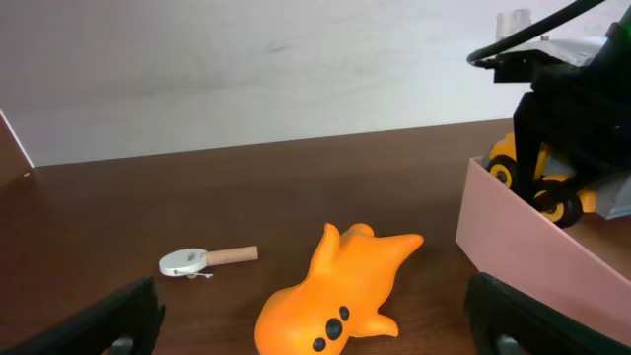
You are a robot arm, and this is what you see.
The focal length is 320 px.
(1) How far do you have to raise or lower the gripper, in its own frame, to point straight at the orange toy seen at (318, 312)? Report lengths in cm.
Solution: down by 10
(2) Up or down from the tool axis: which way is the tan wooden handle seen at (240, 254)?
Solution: down
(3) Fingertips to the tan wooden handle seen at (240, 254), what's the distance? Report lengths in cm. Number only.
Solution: 26
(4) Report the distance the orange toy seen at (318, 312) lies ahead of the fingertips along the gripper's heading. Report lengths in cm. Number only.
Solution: 8
